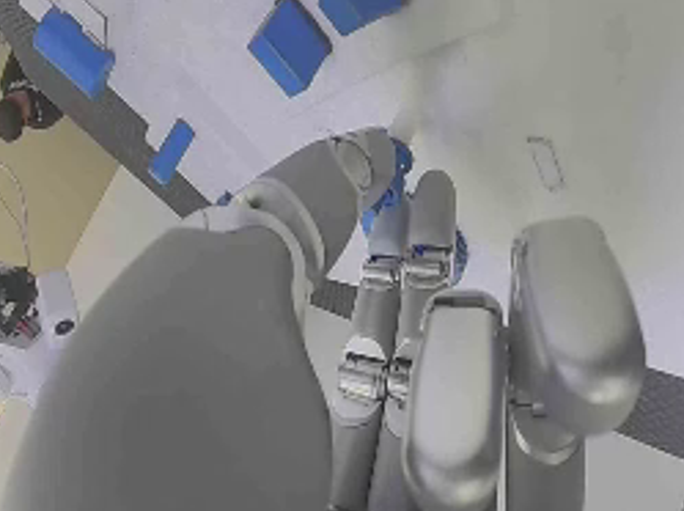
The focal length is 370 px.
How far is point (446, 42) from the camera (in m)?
0.088
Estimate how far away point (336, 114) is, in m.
0.157
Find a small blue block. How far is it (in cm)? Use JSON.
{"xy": [289, 45], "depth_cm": 10.8}
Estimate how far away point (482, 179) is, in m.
0.132
